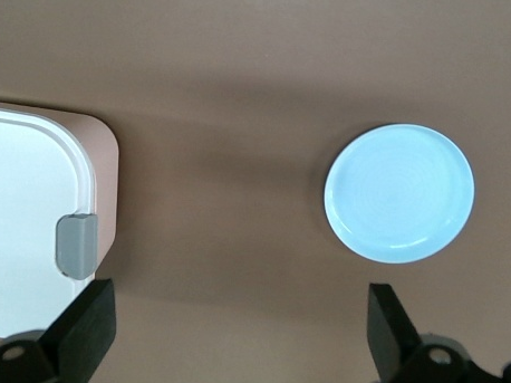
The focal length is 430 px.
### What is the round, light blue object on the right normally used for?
Serving food

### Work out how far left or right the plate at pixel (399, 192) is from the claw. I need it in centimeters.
17.4 cm right

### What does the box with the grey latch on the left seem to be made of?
It seems to be made of plastic.

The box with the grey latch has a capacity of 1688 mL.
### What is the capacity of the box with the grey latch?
Its capacity is 1688 mL.

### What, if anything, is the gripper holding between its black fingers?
The gripper isn't holding anything.

